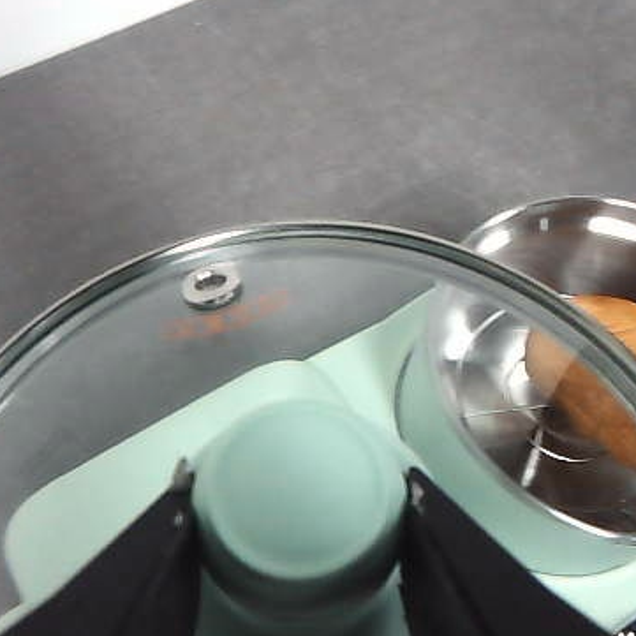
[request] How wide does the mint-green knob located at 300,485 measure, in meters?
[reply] 0.027
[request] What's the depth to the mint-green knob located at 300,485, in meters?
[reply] 0.109
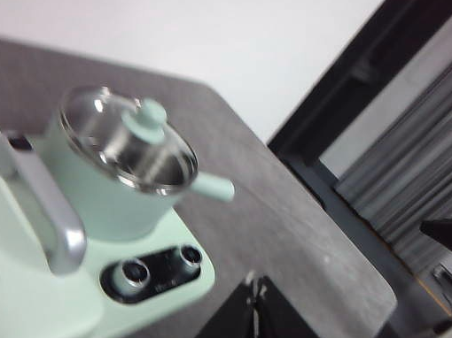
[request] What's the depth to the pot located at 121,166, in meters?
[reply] 0.394
